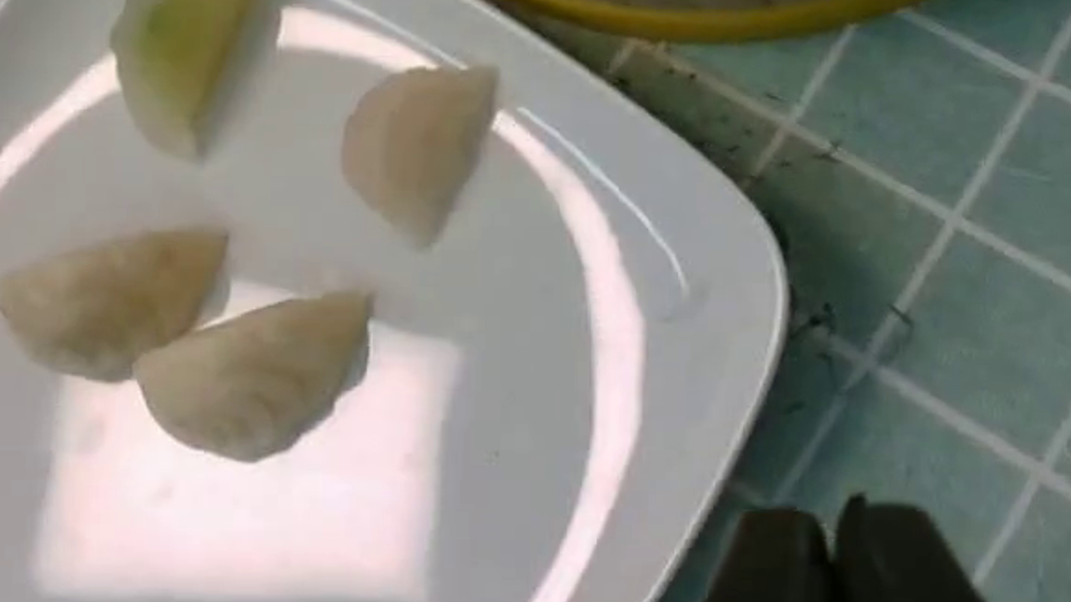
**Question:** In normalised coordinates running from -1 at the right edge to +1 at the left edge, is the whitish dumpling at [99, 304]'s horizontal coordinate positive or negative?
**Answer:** Positive.

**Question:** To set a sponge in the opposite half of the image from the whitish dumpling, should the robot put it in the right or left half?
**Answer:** Right.

